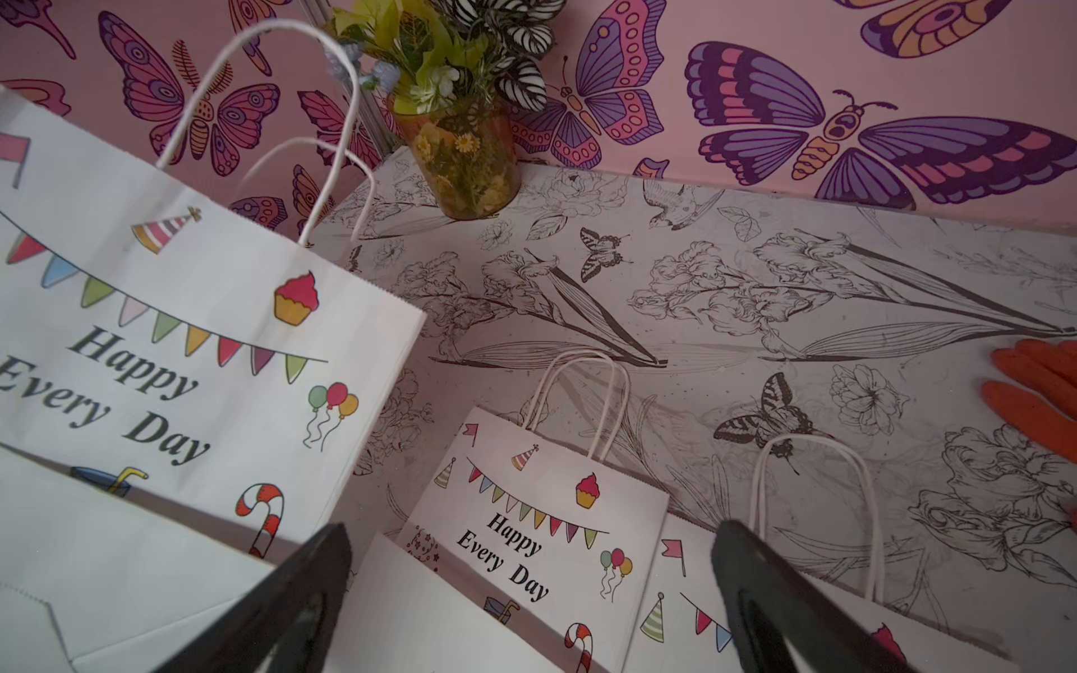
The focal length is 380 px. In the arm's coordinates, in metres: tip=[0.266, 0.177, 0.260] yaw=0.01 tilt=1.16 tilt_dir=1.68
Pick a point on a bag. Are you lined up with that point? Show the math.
Bag: pixel (533, 526)
Going straight down, the gripper lands at: (607, 623)
Error right in the image: about -0.055 m
Error up in the image: about 0.064 m
Image right, in the arm's axes = (cos(yaw), sin(yaw)) = (cos(0.01), sin(0.01)) = (1.000, 0.010)
Image up, in the arm's axes = (-sin(yaw), cos(yaw)) = (-0.010, 1.000)
Move = error right * image right + error up * image up = -0.055 * (1.000, 0.010) + 0.064 * (-0.010, 1.000) = (-0.056, 0.063) m
Target = tip + move = (0.266, 0.177) + (-0.056, 0.063) = (0.210, 0.240) m
Distance to move = sqrt((-0.056)^2 + 0.063^2) = 0.084 m
Lined up (within 0.02 m)? 0.084 >= 0.02, so no
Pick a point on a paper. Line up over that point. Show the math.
Paper: pixel (409, 625)
Going straight down, the gripper lands at: (607, 623)
Error right in the image: about -0.150 m
Error up in the image: about 0.000 m
Image right, in the arm's axes = (cos(yaw), sin(yaw)) = (cos(0.01), sin(0.01)) = (1.000, 0.010)
Image up, in the arm's axes = (-sin(yaw), cos(yaw)) = (-0.010, 1.000)
Move = error right * image right + error up * image up = -0.150 * (1.000, 0.010) + 0.000 * (-0.010, 1.000) = (-0.150, -0.002) m
Target = tip + move = (0.266, 0.177) + (-0.150, -0.002) = (0.116, 0.175) m
Distance to move = sqrt((-0.150)^2 + (-0.002)^2) = 0.150 m
Lined up to begin with (within 0.02 m)? 0.150 >= 0.02, so no
